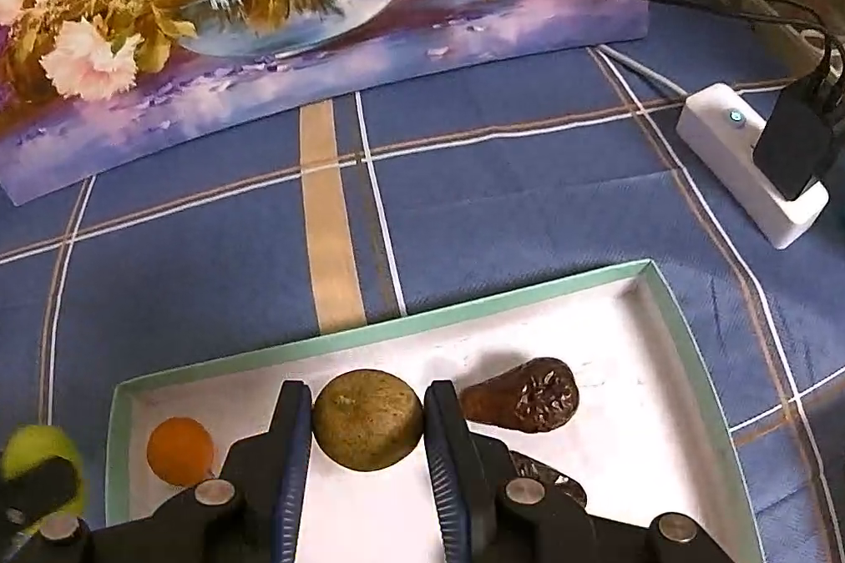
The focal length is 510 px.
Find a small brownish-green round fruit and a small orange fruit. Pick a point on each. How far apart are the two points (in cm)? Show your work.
Small brownish-green round fruit: at (366, 415), depth ~ 11.1 cm
Small orange fruit: at (180, 454), depth ~ 22.4 cm
Difference in the image plane ~ 10.5 cm
Depth difference = 22.4 - 11.1 = 11.3 cm
Straight-line distance = sqrt(difference in the image plane**2 + depth difference**2) = sqrt(10.5**2 + 11.3**2) = 15.4 cm
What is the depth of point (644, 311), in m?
0.23
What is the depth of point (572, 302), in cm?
24.2
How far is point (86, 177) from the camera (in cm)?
39.4
